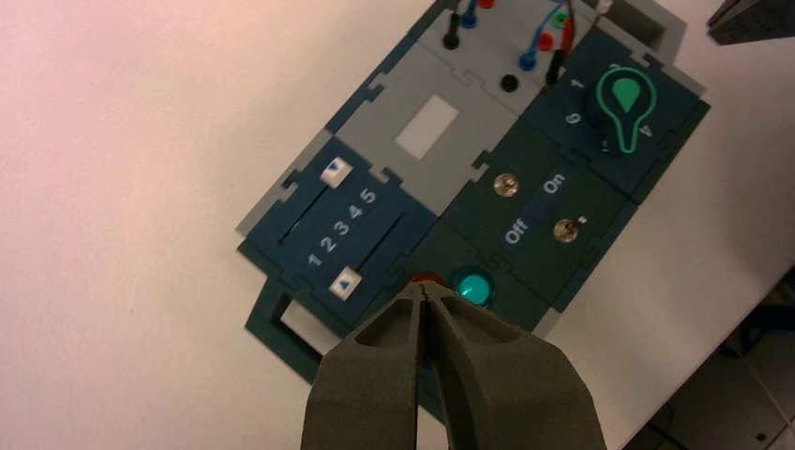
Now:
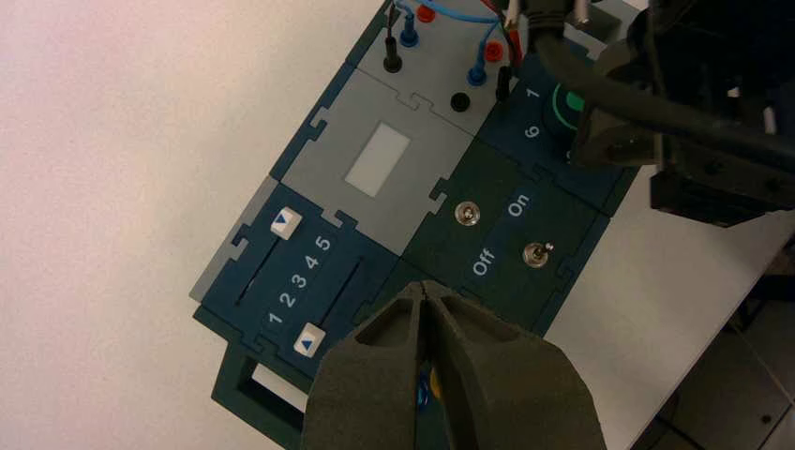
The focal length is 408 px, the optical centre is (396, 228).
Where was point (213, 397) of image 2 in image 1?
[246, 326]
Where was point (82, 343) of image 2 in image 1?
[114, 275]
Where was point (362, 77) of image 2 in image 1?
[421, 50]
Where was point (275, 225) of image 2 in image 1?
[324, 174]
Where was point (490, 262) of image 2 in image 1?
[523, 233]
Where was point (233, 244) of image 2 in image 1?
[284, 186]
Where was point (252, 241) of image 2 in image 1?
[301, 186]
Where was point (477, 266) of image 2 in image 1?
[510, 235]
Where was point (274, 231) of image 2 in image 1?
[323, 179]
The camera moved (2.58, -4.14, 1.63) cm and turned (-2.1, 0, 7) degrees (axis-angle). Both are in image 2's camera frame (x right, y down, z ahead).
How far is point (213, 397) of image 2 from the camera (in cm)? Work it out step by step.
Same point in image 1: (246, 326)
Lens distortion: small
Without the rotation = (246, 326) rotated by (2.1, 0, -7) degrees = (259, 328)
Shift in y = 328 - 397 = -69 px
Pixels from centre = 328 - 228 = 100 px
Depth = (focal length · move down - pixels from centre · move ahead) / shift = (408 · (-4.14) - 100 · 1.63) / (-69) = (-1689.12 - 163) / (-69) = -1852.12 / (-69) = 26.8 cm
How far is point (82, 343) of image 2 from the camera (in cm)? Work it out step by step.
Same point in image 1: (114, 275)
Lens distortion: small
Without the rotation = (114, 275) rotated by (2.1, 0, -7) degrees = (122, 294)
Shift in y = 294 - 343 = -49 px
Pixels from centre = 294 - 228 = 66 px
Depth = (focal length · move down - pixels from centre · move ahead) / shift = (408 · (-4.14) - 66 · 1.63) / (-49) = (-1689.12 - 107.58) / (-49) = -1796.7 / (-49) = 36.7 cm
